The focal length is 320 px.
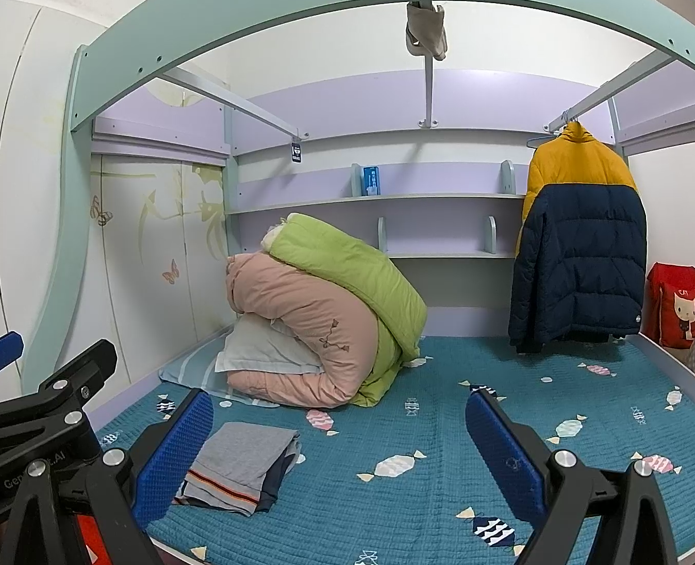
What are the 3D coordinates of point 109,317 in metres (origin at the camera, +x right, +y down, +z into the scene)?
(-0.753, 0.096, 0.803)

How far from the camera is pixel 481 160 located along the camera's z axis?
3.973 feet

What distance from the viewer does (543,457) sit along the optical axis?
69 millimetres

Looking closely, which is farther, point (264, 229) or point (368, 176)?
point (264, 229)

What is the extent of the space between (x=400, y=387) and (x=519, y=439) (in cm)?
96.2

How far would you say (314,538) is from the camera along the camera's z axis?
0.435m

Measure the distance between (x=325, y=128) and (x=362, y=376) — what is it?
1048mm

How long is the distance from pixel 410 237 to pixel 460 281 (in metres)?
0.290

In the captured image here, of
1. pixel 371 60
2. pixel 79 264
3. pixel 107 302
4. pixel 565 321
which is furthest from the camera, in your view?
pixel 371 60

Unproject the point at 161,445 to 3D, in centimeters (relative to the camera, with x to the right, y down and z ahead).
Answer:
(-5.5, 4.7, 7.4)

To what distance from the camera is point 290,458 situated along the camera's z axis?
2.119 ft

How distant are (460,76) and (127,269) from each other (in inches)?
59.26

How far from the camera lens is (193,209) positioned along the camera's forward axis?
1213 millimetres

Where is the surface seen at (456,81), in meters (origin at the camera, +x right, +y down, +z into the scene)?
(0.471, -0.875, 1.125)

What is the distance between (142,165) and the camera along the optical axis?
918 millimetres

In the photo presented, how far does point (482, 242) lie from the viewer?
123.4 centimetres

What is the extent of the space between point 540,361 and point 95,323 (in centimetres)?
155.5

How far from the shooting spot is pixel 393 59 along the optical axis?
116.7 centimetres

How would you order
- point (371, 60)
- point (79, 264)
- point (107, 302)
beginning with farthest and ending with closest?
point (371, 60) > point (107, 302) > point (79, 264)

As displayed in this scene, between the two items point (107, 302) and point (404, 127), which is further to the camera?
point (404, 127)

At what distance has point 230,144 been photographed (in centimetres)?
139.3

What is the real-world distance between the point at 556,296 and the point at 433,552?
2.868 feet
